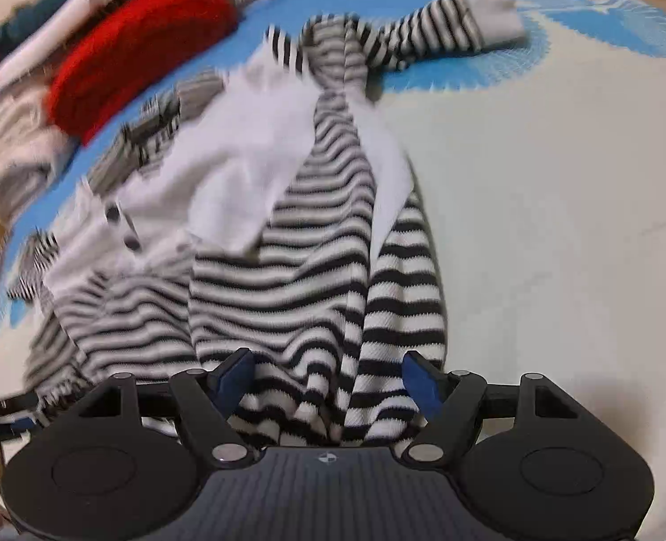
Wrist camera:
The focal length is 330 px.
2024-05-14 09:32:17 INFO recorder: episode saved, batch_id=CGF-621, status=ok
> Going by depth from the camera, is the red knit at (140, 46) the nearer one relative to the point at (284, 511)? (Y/N)
N
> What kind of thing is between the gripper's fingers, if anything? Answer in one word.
Fabric
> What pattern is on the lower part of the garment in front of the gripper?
It has dark and white stripes.
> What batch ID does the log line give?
CGF-621
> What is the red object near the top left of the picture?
a folded red cloth
